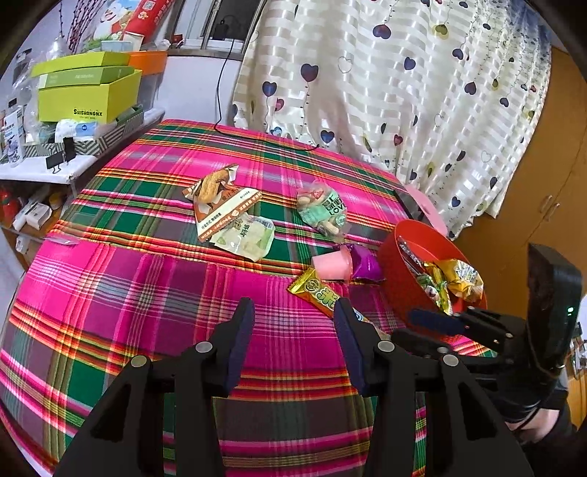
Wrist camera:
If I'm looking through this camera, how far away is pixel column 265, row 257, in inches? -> 10 in
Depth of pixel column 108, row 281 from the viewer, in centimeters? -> 17 cm
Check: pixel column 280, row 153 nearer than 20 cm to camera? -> no
